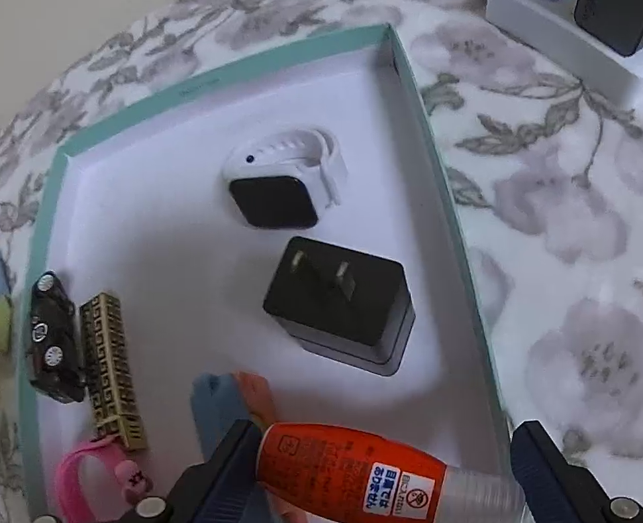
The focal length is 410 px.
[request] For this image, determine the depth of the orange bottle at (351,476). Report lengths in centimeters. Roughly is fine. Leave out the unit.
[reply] 9
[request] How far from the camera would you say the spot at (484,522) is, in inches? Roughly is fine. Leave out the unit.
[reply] 3
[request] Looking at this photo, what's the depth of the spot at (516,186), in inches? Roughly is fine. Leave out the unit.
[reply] 7
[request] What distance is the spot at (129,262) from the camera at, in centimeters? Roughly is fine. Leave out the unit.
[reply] 21
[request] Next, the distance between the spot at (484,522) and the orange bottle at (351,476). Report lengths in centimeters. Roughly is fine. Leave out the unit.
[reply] 4
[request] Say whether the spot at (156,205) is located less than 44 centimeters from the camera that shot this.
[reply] yes
